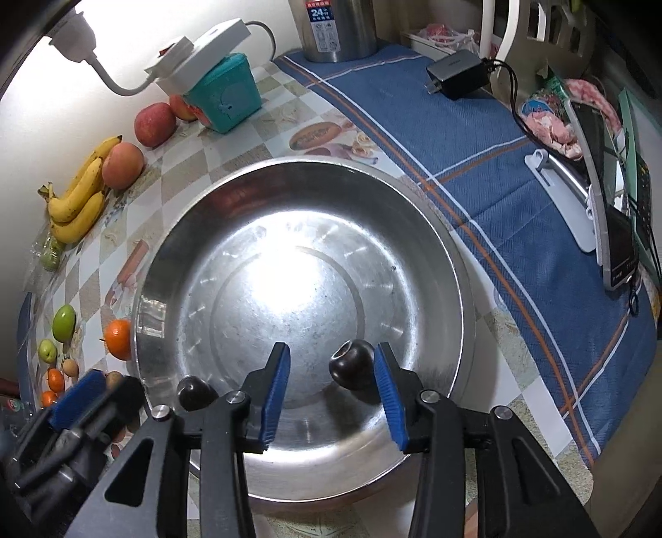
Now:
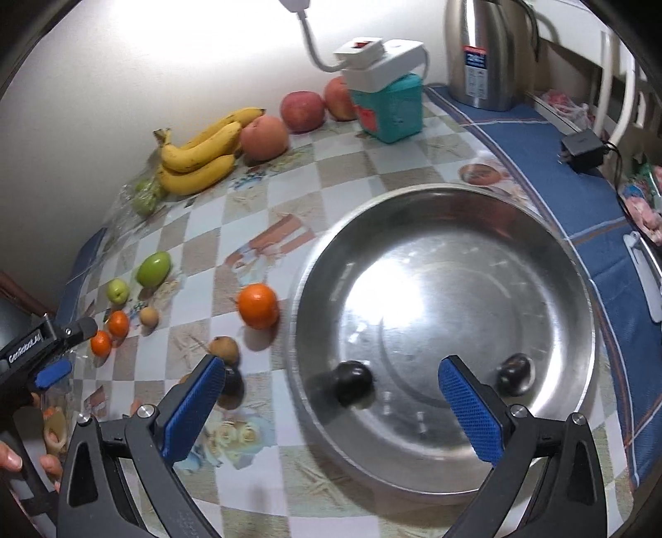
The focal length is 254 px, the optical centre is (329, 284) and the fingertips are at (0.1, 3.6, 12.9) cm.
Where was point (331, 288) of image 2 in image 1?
[167, 306]
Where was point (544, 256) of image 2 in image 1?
[382, 212]
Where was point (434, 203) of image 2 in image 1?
[251, 188]
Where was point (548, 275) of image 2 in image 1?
[393, 233]
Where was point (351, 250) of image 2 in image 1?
[178, 262]
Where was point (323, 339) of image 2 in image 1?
[169, 358]
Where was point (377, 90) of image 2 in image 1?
[190, 88]
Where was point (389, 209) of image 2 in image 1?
[206, 209]
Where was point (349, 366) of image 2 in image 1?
[184, 382]
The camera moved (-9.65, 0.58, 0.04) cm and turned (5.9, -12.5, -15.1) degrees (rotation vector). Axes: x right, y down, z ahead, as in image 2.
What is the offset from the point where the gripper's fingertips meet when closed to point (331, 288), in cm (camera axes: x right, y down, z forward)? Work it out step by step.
Match in image 1: (167, 306)
Lens distortion: too large to triangulate
Depth by eye ≈ 19.6 cm
Right of the camera = (x − centre x) × depth ÷ focal length = (331 − 329) × 19.6 ÷ 254 = 0.2 cm
Down from the camera = (y − centre y) × depth ÷ focal length = (288 − 284) × 19.6 ÷ 254 = 0.3 cm
Offset = (right, down, depth) − fingertips = (0.2, 0.3, 19.6) − (0.1, 3.6, 12.9) = (0.1, -3.3, 6.7) cm
Is that point where the fingertips would close? no
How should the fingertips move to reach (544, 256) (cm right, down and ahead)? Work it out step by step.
Match in image 1: (382, 212)
Lens distortion: too large to triangulate
Depth by eye ≈ 15.1 cm
Right of the camera ≈ 17.5 cm
Down from the camera ≈ -2.3 cm
Offset = (right, down, depth) − fingertips = (17.5, -2.3, 15.1) − (0.1, 3.6, 12.9) = (17.4, -5.9, 2.2) cm
Is that point where the fingertips would close? no
